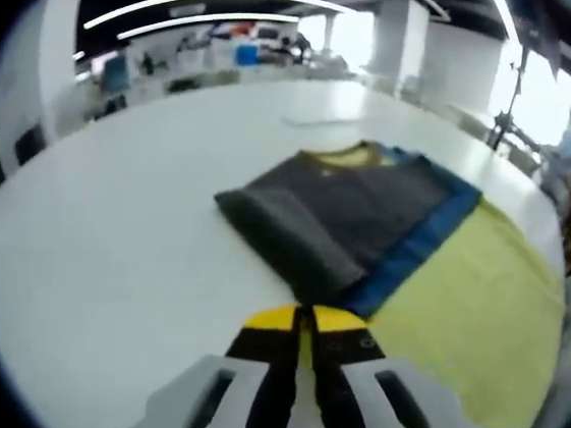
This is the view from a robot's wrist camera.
How far from the camera would you say point (271, 146) is? 31.8 centimetres.
Need depth of point (123, 137) from the camera. 37.6 centimetres.
If I'm looking through this camera, how far away is point (363, 100)? 66.1 centimetres.
Depth check: is point (203, 273) in front of point (202, 50) from the camera's point of view? Yes.
